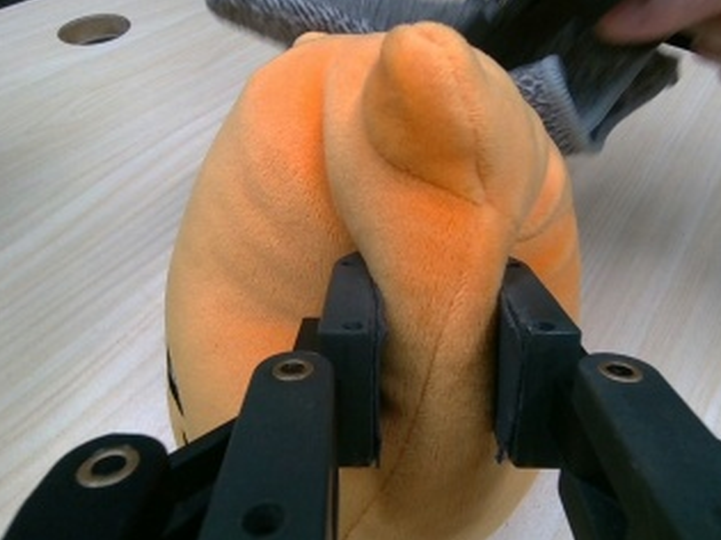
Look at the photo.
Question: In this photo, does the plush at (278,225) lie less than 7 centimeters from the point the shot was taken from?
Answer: No

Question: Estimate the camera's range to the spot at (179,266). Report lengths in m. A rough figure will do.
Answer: Roughly 0.13 meters

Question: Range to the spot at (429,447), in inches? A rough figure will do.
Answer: Roughly 3 inches

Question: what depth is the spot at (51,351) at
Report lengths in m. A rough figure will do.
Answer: Roughly 0.20 meters

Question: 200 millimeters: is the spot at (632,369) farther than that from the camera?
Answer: No

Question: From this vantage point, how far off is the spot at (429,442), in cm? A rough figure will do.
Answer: Roughly 9 centimeters

